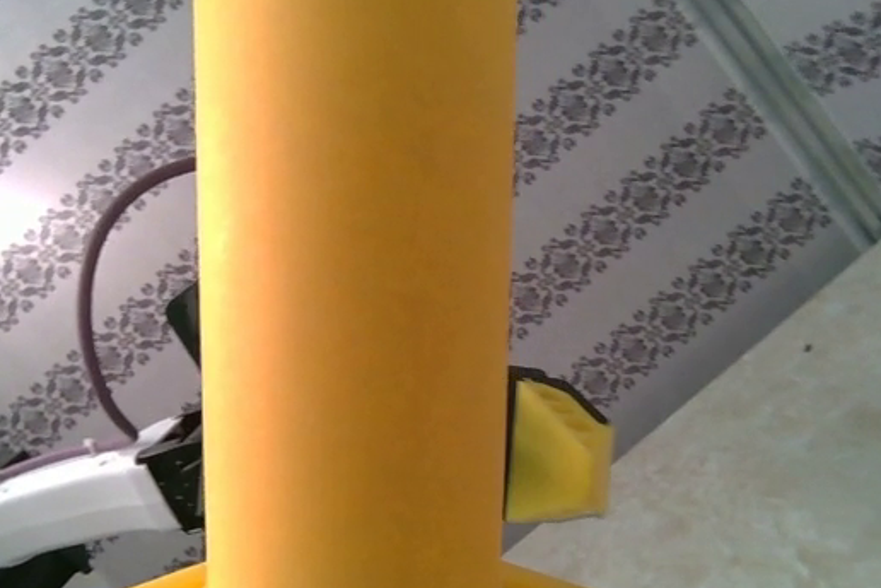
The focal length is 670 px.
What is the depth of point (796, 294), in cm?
75.4
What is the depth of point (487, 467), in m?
0.061
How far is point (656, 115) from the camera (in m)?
0.736
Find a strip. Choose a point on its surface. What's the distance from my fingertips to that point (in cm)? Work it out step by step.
Where the fingertips would meet: pixel (356, 587), depth ≈ 9.3 cm
Strip: pixel (729, 125), depth ≈ 73.4 cm
Forward = object depth - fingertip depth = 73.4 - 9.3 = 64.1 cm
Right of the fingertips ≈ 41.6 cm
Down from the fingertips ≈ -26.5 cm
Straight-line distance = √(forward² + right² + down²) = √(64.1² + 41.6² + (-26.5)²) = 80.9 cm
